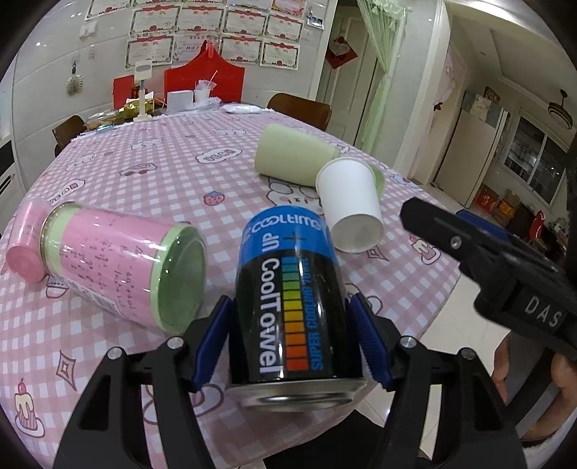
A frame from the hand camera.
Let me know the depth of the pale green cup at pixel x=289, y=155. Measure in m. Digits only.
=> 0.269
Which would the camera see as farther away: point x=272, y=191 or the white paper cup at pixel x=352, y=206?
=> point x=272, y=191
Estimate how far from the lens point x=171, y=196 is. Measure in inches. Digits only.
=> 9.6
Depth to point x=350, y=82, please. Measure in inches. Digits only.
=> 71.5
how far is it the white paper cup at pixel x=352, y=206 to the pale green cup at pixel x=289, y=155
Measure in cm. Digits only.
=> 12.5
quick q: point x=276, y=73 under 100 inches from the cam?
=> yes
